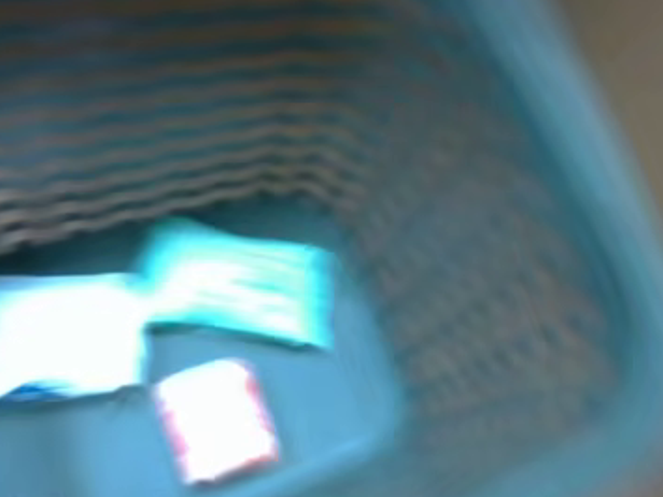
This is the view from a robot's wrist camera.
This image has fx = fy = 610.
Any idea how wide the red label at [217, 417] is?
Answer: approx. 7.0 cm
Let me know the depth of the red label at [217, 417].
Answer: approx. 42.0 cm
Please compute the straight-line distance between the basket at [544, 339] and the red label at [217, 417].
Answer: approx. 22.8 cm
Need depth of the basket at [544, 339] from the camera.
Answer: approx. 34.4 cm
